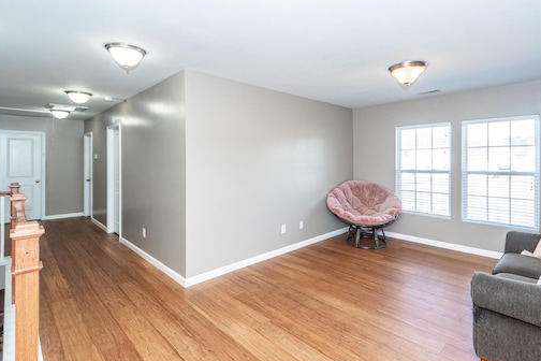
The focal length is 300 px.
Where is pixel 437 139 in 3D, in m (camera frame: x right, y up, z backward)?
(2.70, 0.66, -4.51)

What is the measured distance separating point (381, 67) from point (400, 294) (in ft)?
8.00

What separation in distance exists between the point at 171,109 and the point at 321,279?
106 inches

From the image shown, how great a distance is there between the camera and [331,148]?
5235 mm

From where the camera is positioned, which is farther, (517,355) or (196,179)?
(196,179)

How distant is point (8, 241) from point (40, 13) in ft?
14.1

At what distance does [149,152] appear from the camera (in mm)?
4205

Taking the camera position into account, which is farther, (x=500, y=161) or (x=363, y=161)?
(x=363, y=161)

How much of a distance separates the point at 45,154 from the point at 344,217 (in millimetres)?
6859

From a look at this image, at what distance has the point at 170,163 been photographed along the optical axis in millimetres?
3677

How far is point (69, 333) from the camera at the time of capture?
2.53 meters

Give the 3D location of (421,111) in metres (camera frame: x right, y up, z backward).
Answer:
(2.49, 1.14, -4.64)

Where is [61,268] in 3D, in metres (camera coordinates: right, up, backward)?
(-2.66, -1.13, -4.07)

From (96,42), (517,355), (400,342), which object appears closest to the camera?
(517,355)

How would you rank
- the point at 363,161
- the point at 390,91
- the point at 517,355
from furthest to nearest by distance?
the point at 363,161
the point at 390,91
the point at 517,355

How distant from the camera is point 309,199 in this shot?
4.86 m

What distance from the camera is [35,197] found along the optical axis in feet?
23.5

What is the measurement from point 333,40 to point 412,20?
64 centimetres

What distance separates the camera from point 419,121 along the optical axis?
15.3ft

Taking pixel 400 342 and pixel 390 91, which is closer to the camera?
pixel 400 342

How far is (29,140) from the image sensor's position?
278 inches

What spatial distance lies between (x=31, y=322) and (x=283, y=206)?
10.6 ft

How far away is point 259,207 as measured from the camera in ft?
13.5
